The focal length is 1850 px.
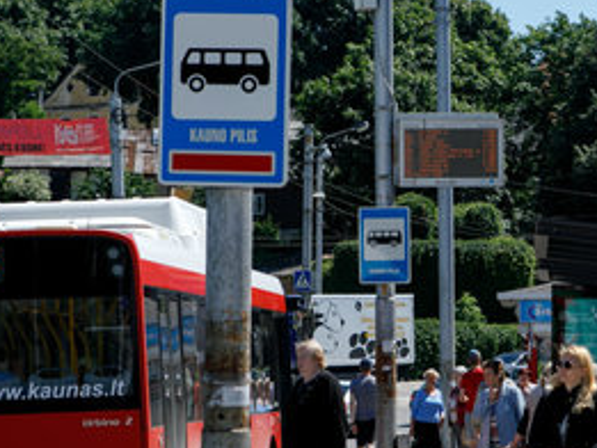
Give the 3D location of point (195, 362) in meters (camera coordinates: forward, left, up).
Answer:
(16.86, 0.94, -1.26)

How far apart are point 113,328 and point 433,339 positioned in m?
50.9

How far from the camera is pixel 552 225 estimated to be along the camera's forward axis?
13612 millimetres

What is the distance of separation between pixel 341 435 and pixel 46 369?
2462 millimetres

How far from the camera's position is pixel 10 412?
14.7m

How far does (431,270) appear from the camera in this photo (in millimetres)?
69344

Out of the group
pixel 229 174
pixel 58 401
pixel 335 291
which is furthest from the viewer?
pixel 335 291

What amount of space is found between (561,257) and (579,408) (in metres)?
4.50

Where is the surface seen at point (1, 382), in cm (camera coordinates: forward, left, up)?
(1477, 236, -127)

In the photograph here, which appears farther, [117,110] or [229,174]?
[117,110]

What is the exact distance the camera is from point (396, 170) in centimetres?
2706

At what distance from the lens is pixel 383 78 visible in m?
25.0

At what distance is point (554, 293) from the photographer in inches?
933

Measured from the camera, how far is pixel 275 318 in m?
21.9

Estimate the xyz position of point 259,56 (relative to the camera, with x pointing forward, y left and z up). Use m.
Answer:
(10.17, 0.21, 0.92)

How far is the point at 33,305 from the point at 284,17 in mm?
5578

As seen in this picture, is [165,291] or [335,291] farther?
[335,291]

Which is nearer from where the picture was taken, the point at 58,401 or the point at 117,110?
the point at 58,401

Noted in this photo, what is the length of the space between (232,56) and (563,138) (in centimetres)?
6886

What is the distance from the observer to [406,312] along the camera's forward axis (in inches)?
1395

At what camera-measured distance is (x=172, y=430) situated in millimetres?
15560

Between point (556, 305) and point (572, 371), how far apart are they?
9.58m

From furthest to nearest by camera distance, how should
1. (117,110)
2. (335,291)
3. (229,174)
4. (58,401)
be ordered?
(335,291) → (117,110) → (58,401) → (229,174)
